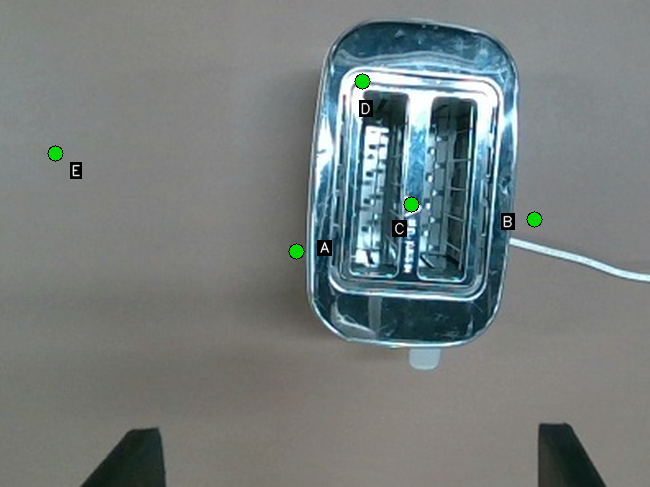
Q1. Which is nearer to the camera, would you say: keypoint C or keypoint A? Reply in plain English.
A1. Looks like keypoint C.

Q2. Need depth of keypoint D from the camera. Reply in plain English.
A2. About 46.5 centimetres.

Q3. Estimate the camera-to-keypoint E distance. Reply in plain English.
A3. Close to 66.1 centimetres.

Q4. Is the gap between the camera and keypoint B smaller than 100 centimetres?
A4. yep

